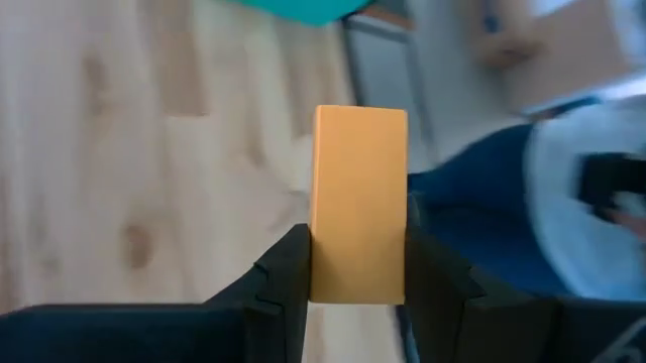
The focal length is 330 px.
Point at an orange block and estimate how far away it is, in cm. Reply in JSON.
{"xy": [357, 213], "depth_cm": 10.4}
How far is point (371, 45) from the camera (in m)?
1.789
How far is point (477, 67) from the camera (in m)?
2.522
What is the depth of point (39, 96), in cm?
21.7
